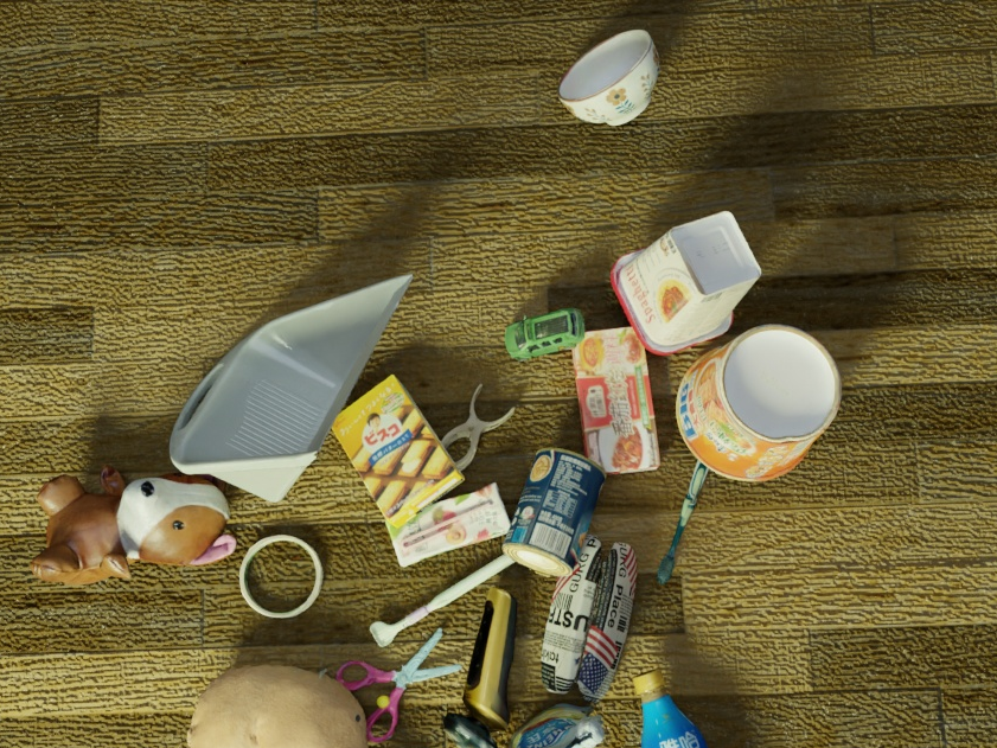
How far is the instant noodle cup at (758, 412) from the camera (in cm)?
108.6
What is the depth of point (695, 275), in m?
1.043
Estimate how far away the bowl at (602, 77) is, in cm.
117.4
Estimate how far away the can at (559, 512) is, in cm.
109.2
